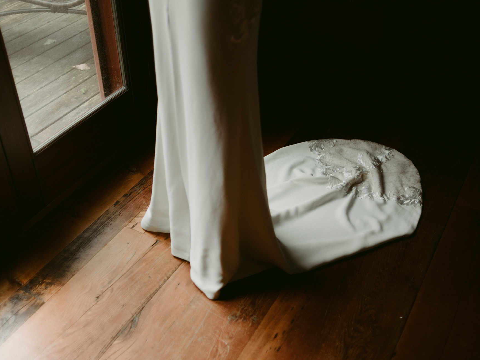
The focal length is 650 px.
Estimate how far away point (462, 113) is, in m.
3.015
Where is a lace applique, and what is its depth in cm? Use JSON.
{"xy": [368, 170], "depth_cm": 265.5}
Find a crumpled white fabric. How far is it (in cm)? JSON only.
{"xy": [339, 198], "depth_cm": 250.8}
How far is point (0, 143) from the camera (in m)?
2.226
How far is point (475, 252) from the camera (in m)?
2.291
